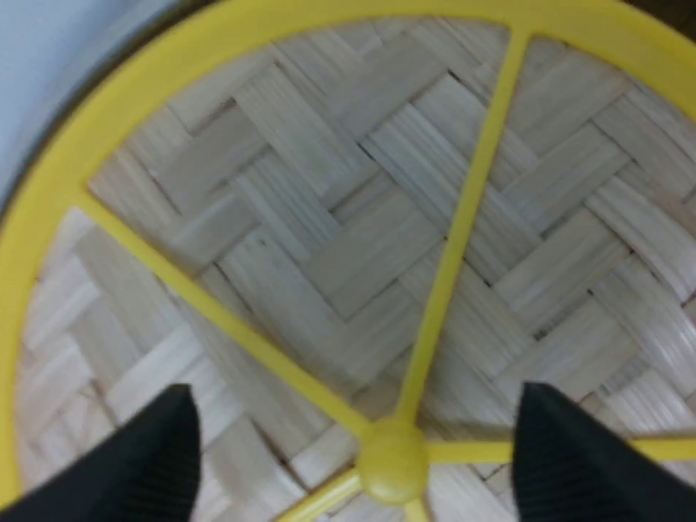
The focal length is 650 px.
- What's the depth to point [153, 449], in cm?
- 9.2 centimetres.
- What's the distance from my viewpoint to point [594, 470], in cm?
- Point [594, 470] sits about 8.6 centimetres away.
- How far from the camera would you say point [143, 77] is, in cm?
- Depth: 15.3 centimetres.
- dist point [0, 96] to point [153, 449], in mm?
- Best guess: 158 millimetres.
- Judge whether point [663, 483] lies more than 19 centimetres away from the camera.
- no
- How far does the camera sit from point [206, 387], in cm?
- About 13.7 centimetres.
